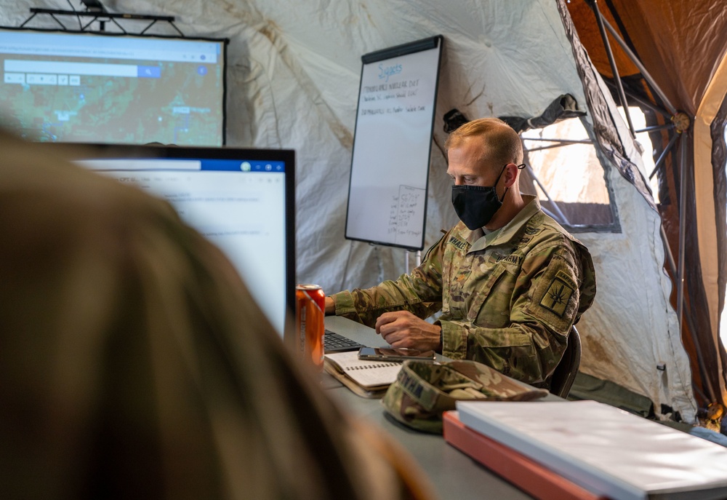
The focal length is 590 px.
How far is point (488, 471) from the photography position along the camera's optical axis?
28.9 inches

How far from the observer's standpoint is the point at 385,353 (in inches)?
49.7

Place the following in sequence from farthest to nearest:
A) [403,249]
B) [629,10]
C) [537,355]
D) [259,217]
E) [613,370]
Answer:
[403,249] > [613,370] > [629,10] > [537,355] > [259,217]

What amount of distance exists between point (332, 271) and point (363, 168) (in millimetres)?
831

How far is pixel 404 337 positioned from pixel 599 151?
170 centimetres

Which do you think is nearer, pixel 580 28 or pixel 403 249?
pixel 580 28

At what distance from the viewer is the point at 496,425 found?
28.5 inches

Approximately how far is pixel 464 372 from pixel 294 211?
39 centimetres

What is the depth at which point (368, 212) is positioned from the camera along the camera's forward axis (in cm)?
373

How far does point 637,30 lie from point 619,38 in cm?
8

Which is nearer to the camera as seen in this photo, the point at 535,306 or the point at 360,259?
the point at 535,306

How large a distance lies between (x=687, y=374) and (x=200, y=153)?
2448mm

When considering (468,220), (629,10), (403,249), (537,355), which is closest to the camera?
(537,355)

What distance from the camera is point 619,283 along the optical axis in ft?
9.12

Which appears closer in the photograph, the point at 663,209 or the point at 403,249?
the point at 663,209

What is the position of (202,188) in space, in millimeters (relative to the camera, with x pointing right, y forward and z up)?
(-254, 924, 96)

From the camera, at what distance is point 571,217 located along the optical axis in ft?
9.89

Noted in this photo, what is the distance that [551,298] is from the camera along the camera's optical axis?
153 centimetres

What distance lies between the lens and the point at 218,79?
409 cm

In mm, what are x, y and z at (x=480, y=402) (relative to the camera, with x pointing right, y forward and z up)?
(167, 833, -216)

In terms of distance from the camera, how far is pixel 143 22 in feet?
13.4

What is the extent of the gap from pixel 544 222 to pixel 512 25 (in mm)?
1387

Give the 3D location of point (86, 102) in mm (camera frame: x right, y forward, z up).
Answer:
(-1880, 3977, 1003)
